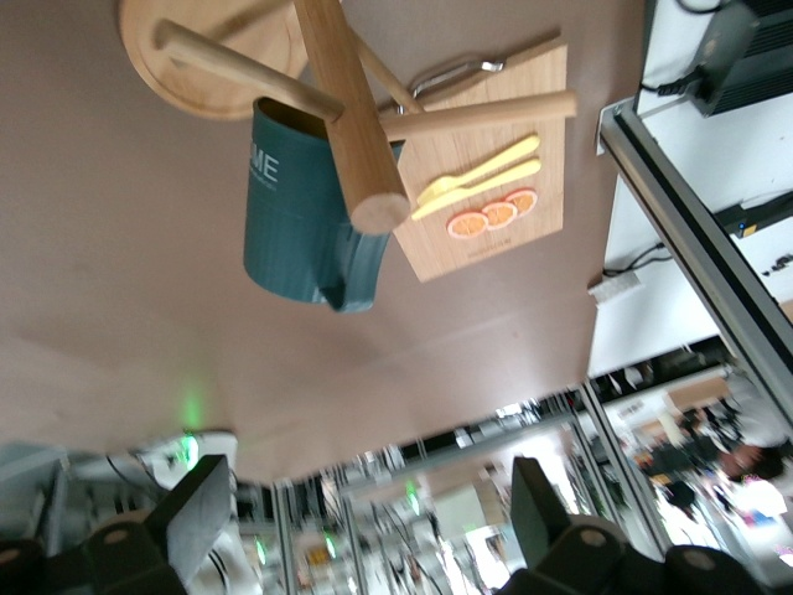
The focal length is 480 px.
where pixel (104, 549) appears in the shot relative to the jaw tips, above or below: below
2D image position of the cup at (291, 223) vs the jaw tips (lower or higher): higher
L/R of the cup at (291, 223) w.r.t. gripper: left
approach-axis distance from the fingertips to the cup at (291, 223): 8.3 centimetres
